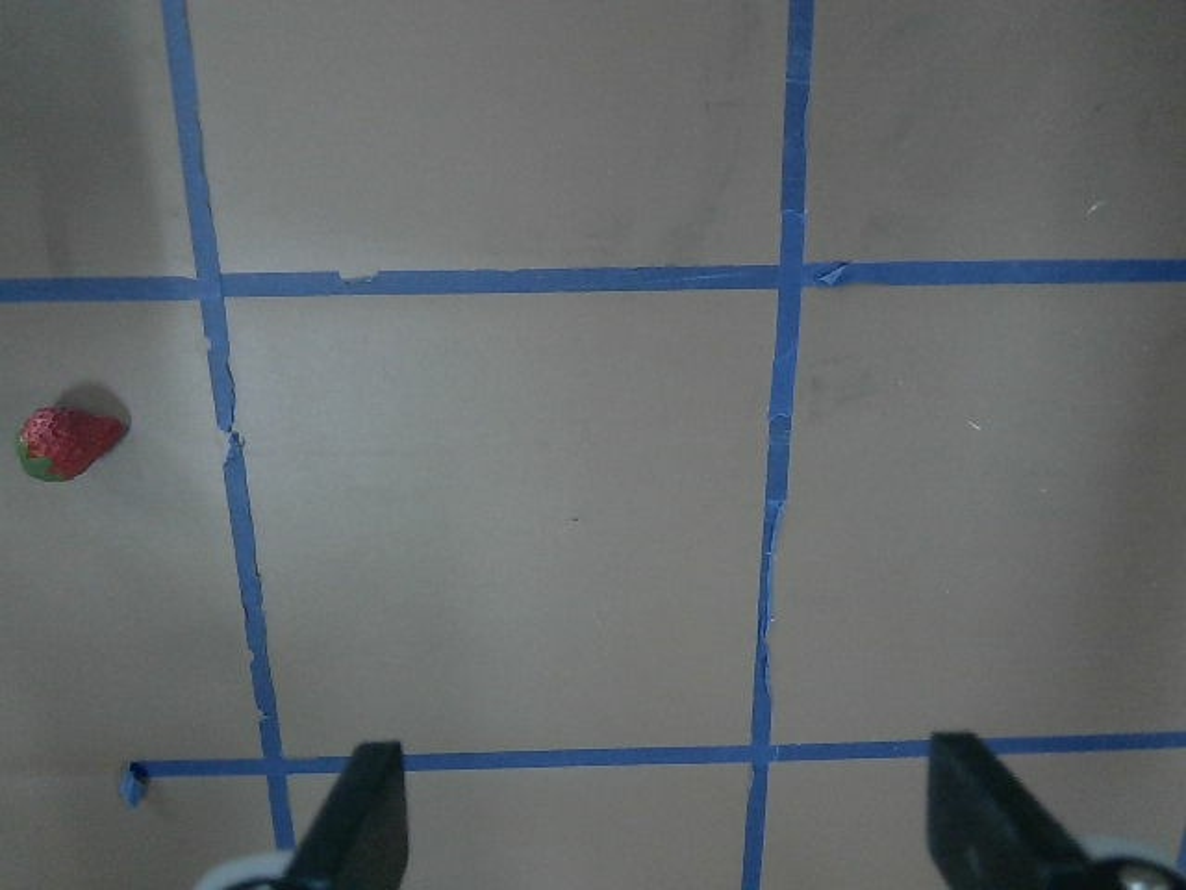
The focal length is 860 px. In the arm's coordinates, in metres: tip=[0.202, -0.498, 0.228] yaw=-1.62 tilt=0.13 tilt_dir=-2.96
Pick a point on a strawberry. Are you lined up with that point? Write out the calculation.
Strawberry: at (63, 440)
Spot straight below the gripper: (611, 456)
Gap right in the picture ≈ -0.224 m
Gap up in the picture ≈ 0.020 m
Picture right, in the arm's axes = (cos(yaw), sin(yaw)) = (cos(-1.62), sin(-1.62)) = (-0.049, -0.999)
Picture up, in the arm's axes = (-sin(yaw), cos(yaw)) = (0.999, -0.049)
Move = gap right × picture right + gap up × picture up = -0.224 × (-0.049, -0.999) + 0.020 × (0.999, -0.049) = (0.031, 0.223) m
New position = tip + move = (0.202, -0.498) + (0.031, 0.223) = (0.233, -0.275) m
Length of the move = √(0.031² + 0.223²) = 0.225 m
Lined up (within 0.02 m)? 0.225 ≥ 0.02, so no
